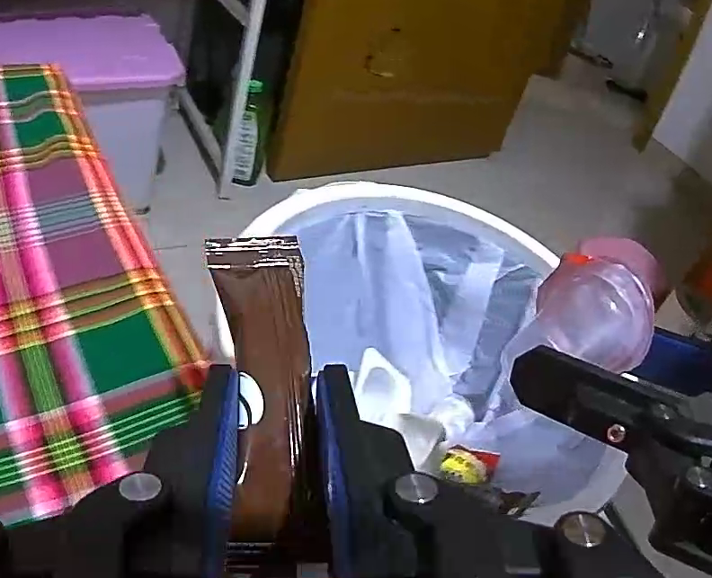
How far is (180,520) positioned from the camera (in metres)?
0.075

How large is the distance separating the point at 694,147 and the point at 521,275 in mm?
2368

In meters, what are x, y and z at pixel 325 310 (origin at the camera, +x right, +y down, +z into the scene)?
(-0.020, 0.015, 0.370)

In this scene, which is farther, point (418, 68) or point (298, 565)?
point (418, 68)

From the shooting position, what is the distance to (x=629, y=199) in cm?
184.1

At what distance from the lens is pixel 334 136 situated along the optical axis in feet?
4.069

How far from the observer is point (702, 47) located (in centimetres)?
191.6

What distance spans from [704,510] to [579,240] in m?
1.533

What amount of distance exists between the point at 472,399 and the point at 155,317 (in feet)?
0.877

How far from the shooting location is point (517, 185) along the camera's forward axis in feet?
5.313

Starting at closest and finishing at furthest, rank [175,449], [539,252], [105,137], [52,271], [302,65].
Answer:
[175,449] < [52,271] < [539,252] < [105,137] < [302,65]

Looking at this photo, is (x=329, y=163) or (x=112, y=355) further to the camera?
(x=329, y=163)

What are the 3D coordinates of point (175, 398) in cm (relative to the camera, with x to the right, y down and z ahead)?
(-7.3, 4.7, 21.7)

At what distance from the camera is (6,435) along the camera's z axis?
0.585 feet

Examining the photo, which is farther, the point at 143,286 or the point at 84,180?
the point at 84,180

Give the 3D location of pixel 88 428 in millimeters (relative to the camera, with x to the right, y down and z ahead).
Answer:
(-103, 57, 195)

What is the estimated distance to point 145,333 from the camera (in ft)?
0.773

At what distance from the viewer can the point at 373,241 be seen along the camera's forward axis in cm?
37.4

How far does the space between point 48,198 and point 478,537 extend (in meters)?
0.292

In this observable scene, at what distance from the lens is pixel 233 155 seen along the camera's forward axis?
1.091 metres

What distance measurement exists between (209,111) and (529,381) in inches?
49.24

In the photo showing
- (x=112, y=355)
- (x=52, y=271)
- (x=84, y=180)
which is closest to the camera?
(x=112, y=355)

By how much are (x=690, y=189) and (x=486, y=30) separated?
1.459 meters
